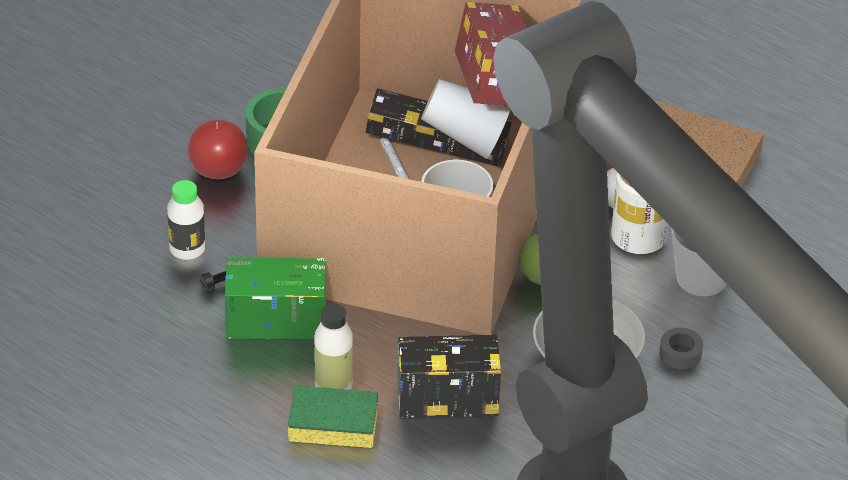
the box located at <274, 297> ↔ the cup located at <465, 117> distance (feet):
1.2
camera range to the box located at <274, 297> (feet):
11.4
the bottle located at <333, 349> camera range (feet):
11.1
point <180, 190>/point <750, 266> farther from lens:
point <180, 190>
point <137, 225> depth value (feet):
12.0
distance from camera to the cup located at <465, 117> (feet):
12.0
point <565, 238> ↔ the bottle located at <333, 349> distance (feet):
1.5
